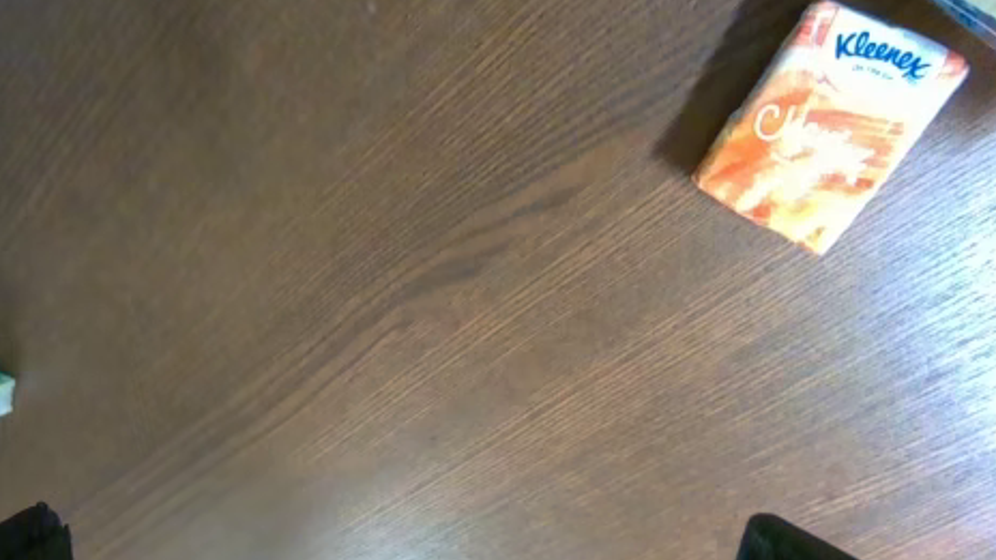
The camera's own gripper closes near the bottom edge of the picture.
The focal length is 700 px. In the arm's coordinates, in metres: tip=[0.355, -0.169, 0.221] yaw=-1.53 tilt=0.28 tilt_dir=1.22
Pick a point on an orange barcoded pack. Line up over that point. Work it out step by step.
Orange barcoded pack: pixel (861, 80)
Going straight down, the gripper lands at: (539, 213)
Offset right in the picture: about 0.106 m
Offset up in the picture: about 0.058 m
Picture right, in the arm's axes = (cos(yaw), sin(yaw)) = (cos(-1.53), sin(-1.53)) = (0.041, -0.999)
Picture up, in the arm's axes = (-sin(yaw), cos(yaw)) = (0.999, 0.041)
Move = offset right * picture right + offset up * picture up = 0.106 * (0.041, -0.999) + 0.058 * (0.999, 0.041) = (0.062, -0.104) m
Goal = tip + move = (0.355, -0.169) + (0.062, -0.104) = (0.417, -0.273) m
Distance to move = sqrt(0.062^2 + (-0.104)^2) = 0.121 m
Already lined up (within 0.02 m)? 0.121 >= 0.02, so no
